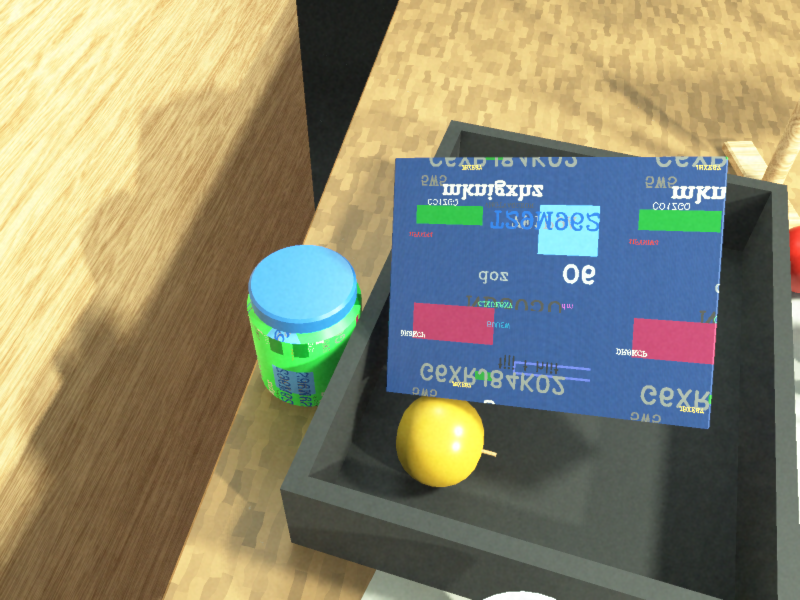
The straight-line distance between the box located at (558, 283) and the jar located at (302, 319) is 0.171 metres.
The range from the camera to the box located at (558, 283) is 0.482 metres.
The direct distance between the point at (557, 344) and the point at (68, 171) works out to 0.517 metres.
